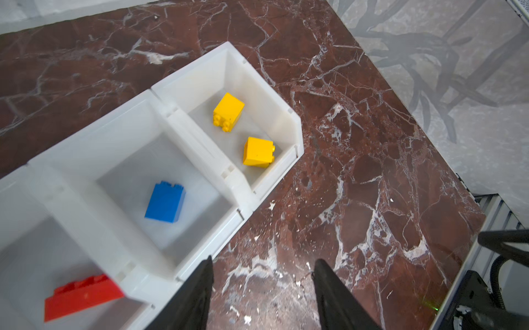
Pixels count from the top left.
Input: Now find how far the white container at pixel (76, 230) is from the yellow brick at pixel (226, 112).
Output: About 200 millimeters
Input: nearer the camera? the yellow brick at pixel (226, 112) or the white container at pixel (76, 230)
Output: The white container
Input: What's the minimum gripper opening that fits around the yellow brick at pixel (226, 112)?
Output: About 35 millimeters
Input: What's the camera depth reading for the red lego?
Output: About 183 millimeters
